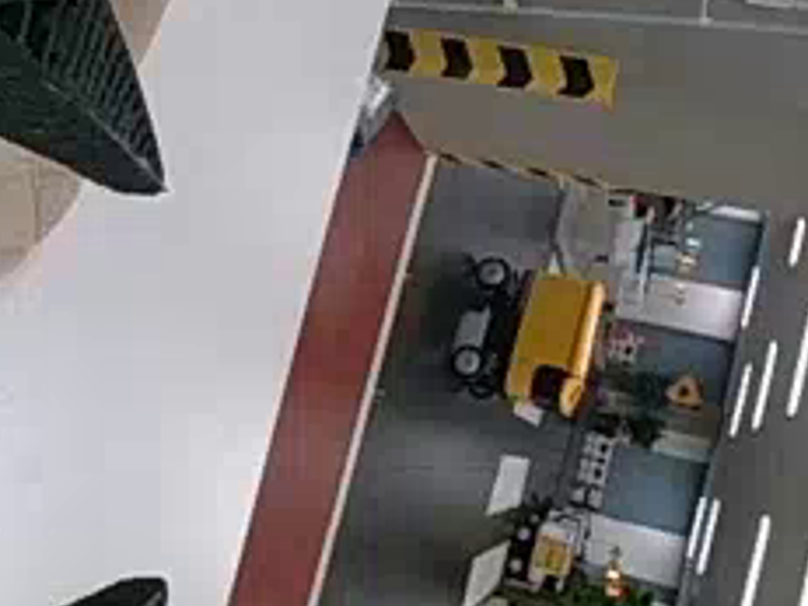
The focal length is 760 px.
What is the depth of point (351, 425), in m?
3.138
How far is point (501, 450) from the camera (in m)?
6.788
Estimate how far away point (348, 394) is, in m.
3.026
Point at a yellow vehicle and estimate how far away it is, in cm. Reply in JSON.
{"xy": [522, 341], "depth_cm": 419.3}
